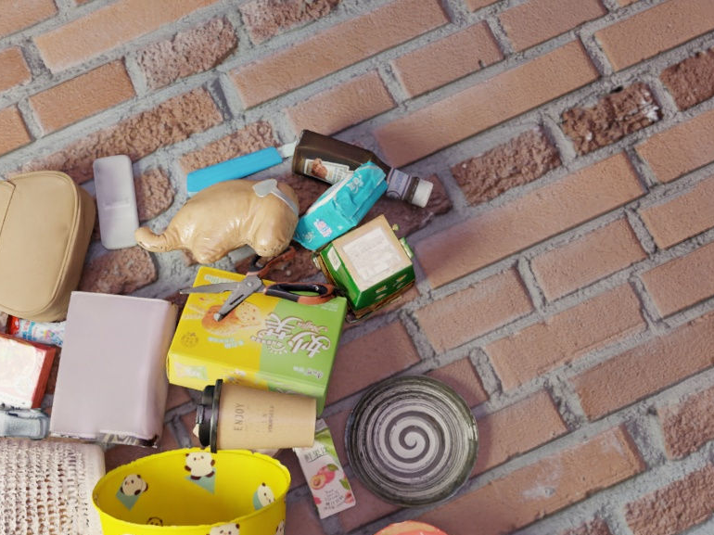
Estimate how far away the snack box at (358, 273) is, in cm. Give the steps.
Edge pixels: (334, 285), (405, 240)
True size across the line of sight ≈ 11.2 cm
Apparent size = √((405 − 334)² + (285 − 240)²) = 84 px
Focal length ≈ 850 px
Distance from the camera = focal length × true size ÷ apparent size = 850 × 11.2 ÷ 84 = 113.3 cm
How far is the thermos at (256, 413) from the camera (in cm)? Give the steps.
Edge pixels: (197, 414), (316, 419)
True size across the line of sight ≈ 14.7 cm
Apparent size = √((316 − 197)² + (419 − 414)²) = 119 px
Distance from the camera = focal length × true size ÷ apparent size = 850 × 14.7 ÷ 119 = 105.0 cm
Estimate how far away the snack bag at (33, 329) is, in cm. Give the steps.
Edge pixels: (6, 329), (64, 334)
True size across the line of sight ≈ 8.2 cm
Apparent size = √((64 − 6)² + (334 − 329)²) = 58 px
Distance from the camera = focal length × true size ÷ apparent size = 850 × 8.2 ÷ 58 = 120.2 cm
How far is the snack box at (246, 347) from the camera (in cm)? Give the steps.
Edge pixels: (178, 323), (335, 358)
True size across the line of sight ≈ 21.2 cm
Apparent size = √((335 − 178)² + (358 − 323)²) = 161 px
Distance from the camera = focal length × true size ÷ apparent size = 850 × 21.2 ÷ 161 = 111.9 cm
